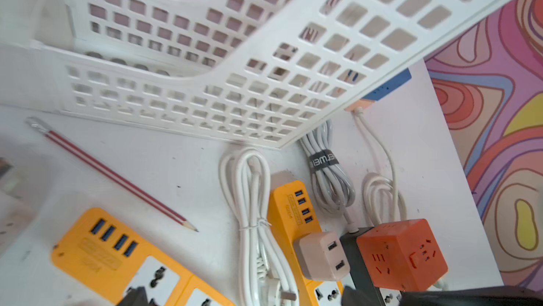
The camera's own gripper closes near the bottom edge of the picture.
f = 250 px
For the fingers to point right at the red pencil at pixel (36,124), the wrist-cam view says move up.
The left-right offset of the red pencil with respect to the end effector is 0.190 metres left.
In the gripper's forward direction, the gap from the tips to the red pencil measures 0.156 metres.
